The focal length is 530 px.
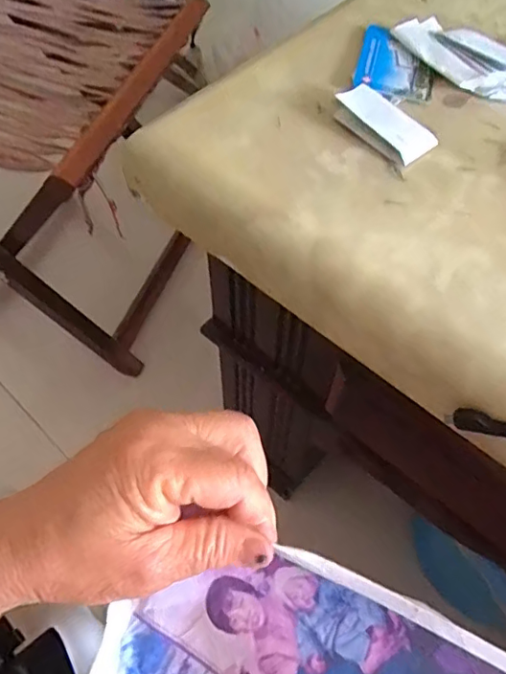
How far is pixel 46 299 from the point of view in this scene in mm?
748

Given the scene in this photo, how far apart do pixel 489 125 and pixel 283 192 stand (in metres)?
0.155

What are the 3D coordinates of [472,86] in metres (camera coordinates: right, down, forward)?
(0.152, -0.174, 0.370)

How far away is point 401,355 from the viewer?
28.9cm

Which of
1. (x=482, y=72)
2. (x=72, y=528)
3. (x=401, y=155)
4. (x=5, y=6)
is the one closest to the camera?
(x=72, y=528)

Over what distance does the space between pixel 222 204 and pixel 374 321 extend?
0.119 m

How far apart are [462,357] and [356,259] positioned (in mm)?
76

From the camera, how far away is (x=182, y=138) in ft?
1.124

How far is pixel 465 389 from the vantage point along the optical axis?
0.270m

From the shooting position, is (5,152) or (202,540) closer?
(202,540)

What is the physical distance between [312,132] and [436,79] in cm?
10.8

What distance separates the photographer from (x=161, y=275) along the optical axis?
0.847 m

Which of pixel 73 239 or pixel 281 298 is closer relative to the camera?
pixel 281 298

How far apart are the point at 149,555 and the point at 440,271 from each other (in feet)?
0.662

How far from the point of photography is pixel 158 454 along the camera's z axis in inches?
7.95

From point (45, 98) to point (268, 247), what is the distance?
42.8cm

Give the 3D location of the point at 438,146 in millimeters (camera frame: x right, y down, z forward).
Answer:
(119, -123, 344)

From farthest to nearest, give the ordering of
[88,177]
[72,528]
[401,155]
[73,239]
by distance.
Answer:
1. [73,239]
2. [88,177]
3. [401,155]
4. [72,528]

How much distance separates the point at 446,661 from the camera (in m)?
0.206

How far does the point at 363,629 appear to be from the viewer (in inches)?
8.50

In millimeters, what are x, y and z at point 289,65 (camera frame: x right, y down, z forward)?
(27, -200, 393)

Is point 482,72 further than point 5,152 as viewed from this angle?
No

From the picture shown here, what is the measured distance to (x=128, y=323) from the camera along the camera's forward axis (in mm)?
834
